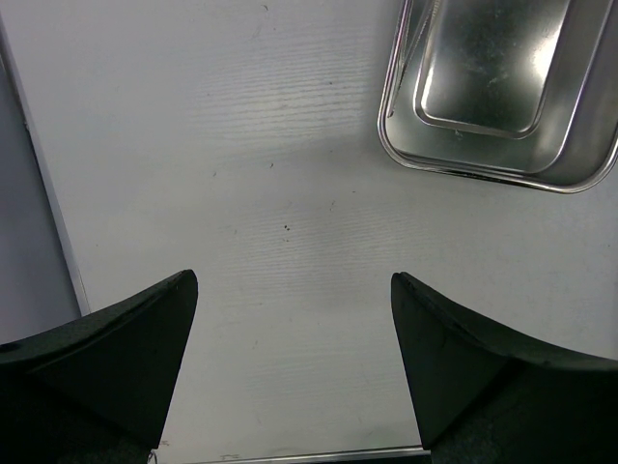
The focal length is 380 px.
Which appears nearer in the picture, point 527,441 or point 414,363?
point 527,441

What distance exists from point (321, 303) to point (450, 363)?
23.8 centimetres

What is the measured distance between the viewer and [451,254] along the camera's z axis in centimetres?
31.0

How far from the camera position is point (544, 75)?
0.887ft

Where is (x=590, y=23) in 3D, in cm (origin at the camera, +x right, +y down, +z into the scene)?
(19.6, -14.7, 26.0)

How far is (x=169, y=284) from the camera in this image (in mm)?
124

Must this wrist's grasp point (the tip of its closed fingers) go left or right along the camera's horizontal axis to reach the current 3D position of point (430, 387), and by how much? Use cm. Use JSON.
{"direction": "right", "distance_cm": 3.9}

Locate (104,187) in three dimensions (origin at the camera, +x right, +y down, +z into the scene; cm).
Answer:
(-16.2, -4.0, 30.2)

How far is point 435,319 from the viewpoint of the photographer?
0.325 feet

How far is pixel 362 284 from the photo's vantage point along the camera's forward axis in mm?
319

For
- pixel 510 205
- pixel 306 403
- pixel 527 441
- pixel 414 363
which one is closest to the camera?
pixel 527 441

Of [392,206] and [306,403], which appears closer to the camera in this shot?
[392,206]

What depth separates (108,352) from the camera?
0.279 ft

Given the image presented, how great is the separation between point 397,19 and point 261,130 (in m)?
0.12

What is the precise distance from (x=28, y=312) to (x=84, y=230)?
0.08 m

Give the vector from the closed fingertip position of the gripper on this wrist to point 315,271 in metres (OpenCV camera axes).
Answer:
(0.012, 0.012, 0.167)

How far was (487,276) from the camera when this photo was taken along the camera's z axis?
12.36 inches

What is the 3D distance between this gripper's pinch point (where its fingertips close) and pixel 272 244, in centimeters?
16.4

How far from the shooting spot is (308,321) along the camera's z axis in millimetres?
329

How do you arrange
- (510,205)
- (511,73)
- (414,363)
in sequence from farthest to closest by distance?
(510,205) → (511,73) → (414,363)

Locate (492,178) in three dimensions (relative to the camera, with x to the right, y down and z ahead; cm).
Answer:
(13.9, -4.3, 28.2)

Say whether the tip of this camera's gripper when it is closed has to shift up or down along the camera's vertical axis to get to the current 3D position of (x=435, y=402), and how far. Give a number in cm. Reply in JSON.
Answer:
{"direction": "down", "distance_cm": 2.7}

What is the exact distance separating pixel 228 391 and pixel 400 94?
295 millimetres

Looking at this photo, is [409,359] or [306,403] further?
[306,403]

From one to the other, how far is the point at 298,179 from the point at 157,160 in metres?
0.11

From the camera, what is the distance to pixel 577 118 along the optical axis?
274 millimetres

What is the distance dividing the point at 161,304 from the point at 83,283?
25.8 centimetres
